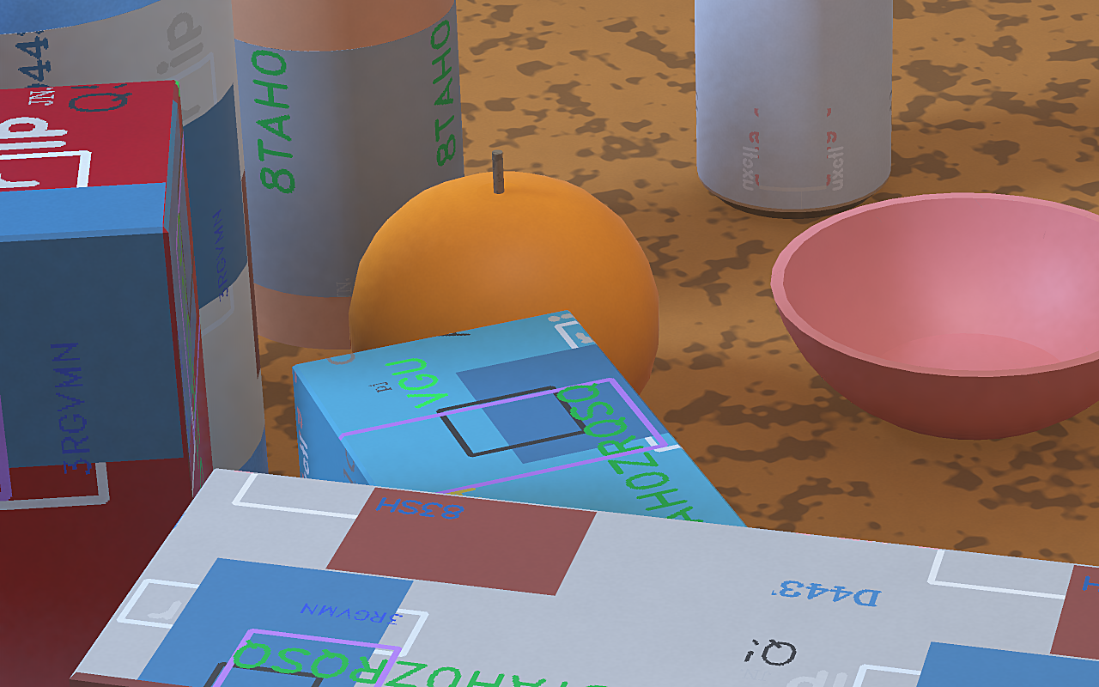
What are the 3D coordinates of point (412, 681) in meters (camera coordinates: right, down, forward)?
(-0.019, 0.047, 0.507)

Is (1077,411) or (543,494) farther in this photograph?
(1077,411)

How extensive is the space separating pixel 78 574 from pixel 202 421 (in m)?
0.049

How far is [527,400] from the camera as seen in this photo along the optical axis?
0.744 meters

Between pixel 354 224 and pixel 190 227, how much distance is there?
231mm

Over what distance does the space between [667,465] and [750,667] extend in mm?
213

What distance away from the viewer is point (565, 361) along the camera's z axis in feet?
2.488

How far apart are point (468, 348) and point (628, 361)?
0.090 meters

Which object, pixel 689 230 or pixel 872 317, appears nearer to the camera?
pixel 872 317

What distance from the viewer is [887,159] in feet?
3.255

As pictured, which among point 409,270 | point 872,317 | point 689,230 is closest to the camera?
point 409,270

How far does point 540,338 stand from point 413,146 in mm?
154

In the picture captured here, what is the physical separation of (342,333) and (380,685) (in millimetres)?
425

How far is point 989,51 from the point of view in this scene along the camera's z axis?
3.545 ft

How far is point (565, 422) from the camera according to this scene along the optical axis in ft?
2.414

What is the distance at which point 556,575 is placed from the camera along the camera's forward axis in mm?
530

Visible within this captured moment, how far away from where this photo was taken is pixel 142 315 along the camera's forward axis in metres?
0.625

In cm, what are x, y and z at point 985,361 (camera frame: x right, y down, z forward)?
(10.8, 0.5, 90.4)

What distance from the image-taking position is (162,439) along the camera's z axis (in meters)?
0.637

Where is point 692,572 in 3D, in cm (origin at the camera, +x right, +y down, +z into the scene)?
(2.1, 3.3, 52.9)

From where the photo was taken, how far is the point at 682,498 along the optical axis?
70.8 centimetres

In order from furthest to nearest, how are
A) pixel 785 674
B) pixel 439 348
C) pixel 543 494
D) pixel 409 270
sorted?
pixel 409 270, pixel 439 348, pixel 543 494, pixel 785 674
